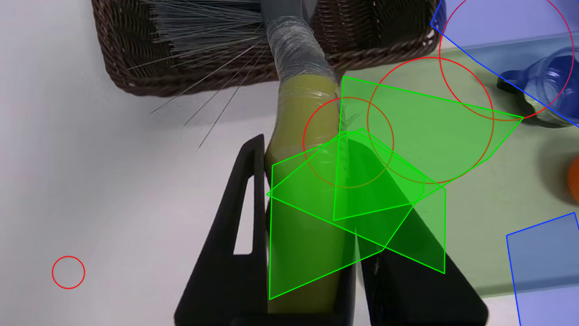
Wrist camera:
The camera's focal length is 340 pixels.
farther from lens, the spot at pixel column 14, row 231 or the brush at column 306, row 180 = spot at pixel column 14, row 231
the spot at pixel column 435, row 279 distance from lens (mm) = 71
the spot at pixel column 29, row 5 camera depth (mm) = 406
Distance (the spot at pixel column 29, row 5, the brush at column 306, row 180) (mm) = 489
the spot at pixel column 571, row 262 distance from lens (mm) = 369
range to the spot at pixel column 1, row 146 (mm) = 388
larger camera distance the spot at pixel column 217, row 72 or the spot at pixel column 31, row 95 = spot at pixel column 31, row 95
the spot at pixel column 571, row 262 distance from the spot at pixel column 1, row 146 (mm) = 653
